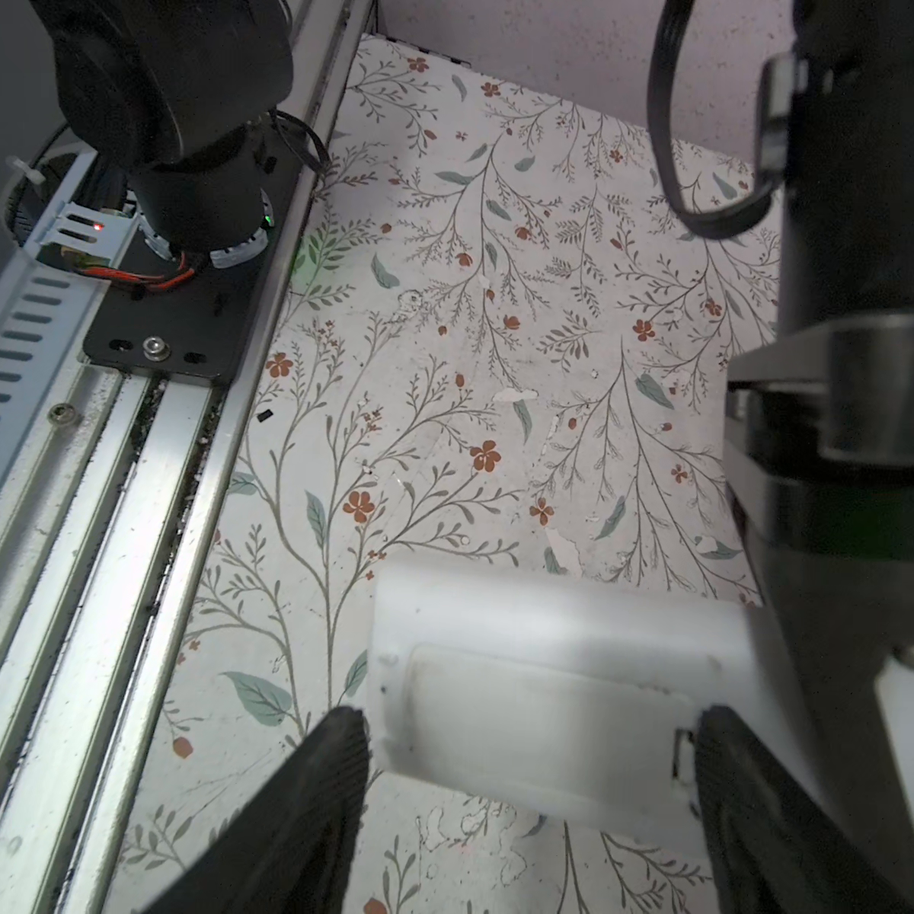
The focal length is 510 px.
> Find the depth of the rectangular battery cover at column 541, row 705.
About 10.2 cm.
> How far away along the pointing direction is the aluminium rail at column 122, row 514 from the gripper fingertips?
About 14.4 cm.
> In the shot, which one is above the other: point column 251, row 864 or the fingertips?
The fingertips.
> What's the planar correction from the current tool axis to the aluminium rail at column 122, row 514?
Left 19.4 cm, down 5.1 cm.
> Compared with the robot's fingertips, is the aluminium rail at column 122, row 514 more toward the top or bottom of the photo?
Top.
